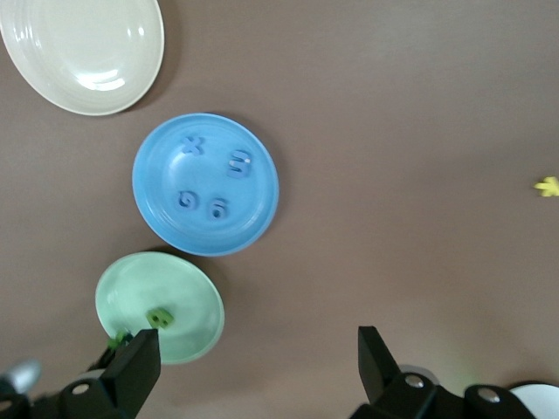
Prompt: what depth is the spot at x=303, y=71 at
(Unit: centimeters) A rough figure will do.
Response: ~43 centimetres.

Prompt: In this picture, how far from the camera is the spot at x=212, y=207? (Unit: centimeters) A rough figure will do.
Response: ~48 centimetres.

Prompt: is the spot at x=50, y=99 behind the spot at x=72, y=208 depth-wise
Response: No.

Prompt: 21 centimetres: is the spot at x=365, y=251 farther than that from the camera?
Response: Yes.

